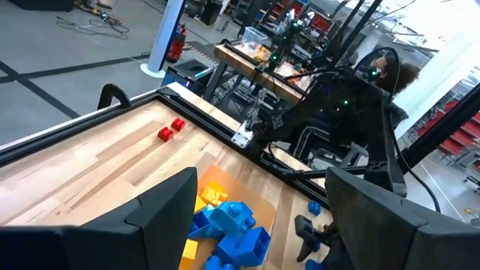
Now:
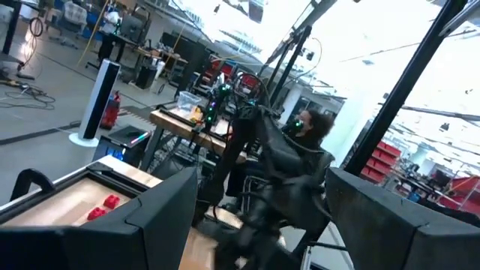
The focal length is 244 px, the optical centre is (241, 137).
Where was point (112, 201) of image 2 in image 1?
[179, 124]
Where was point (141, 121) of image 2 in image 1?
[204, 58]
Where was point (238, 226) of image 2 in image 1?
[294, 167]
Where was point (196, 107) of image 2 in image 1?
[260, 46]
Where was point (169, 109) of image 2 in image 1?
[234, 45]
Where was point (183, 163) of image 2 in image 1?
[241, 103]
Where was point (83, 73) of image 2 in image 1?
[152, 5]
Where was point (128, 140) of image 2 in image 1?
[192, 73]
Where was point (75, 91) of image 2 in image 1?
[145, 22]
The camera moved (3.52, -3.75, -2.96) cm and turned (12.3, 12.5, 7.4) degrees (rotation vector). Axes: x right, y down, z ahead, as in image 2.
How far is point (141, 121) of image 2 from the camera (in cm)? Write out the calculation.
Same point in image 1: (204, 58)
Lens distortion: small
Without the rotation = (204, 58) rotated by (-12.3, -12.5, -7.4) degrees = (143, 119)
Parallax in x = 143 - 141 = 2 px, too small to triangulate
Depth ≈ 385.3 cm
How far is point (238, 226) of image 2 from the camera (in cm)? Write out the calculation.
Same point in image 1: (294, 167)
Lens distortion: small
Without the rotation = (294, 167) rotated by (-12.3, -12.5, -7.4) degrees = (248, 217)
Parallax in x = 248 - 238 = 10 px
Pixels from centre = 248 - 241 = 7 px
Depth = (focal length · move right - pixels from centre · move ahead) / parallax = (244 · 3.52 - 7 · (-2.96)) / 10 = (858.88 - (-20.72)) / 10 = 879.6 / 10 = 88.0 cm
